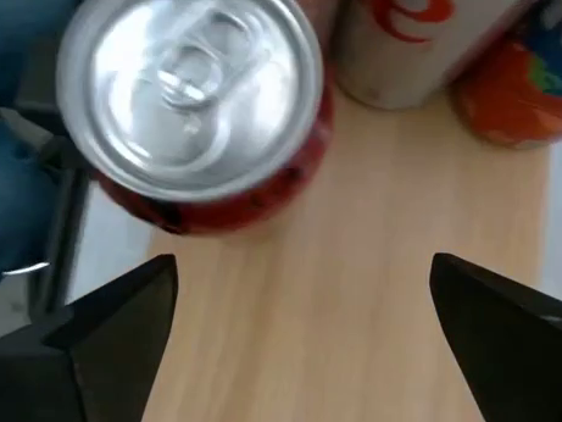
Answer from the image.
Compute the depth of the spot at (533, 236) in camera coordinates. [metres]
0.202m.
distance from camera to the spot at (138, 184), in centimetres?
8.0cm.
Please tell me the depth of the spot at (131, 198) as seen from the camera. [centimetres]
8.9cm.
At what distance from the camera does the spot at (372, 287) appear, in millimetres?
200mm.
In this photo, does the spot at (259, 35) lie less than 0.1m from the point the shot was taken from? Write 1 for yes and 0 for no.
1
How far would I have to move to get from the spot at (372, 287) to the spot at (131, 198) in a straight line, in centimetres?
14.2cm.
